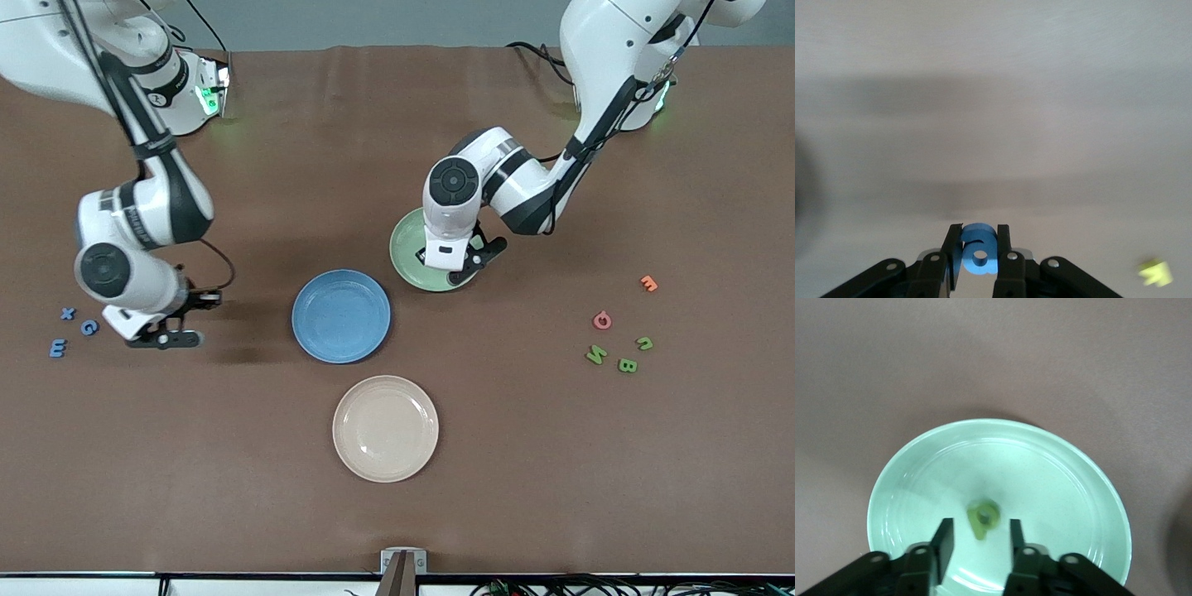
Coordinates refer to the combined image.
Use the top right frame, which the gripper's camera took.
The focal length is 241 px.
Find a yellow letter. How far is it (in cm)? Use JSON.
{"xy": [1155, 273], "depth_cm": 26.4}
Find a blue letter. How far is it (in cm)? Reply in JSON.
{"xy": [978, 249], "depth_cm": 14.8}
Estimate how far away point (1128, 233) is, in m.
0.251
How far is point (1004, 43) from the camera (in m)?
0.186
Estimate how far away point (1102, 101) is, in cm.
20.5
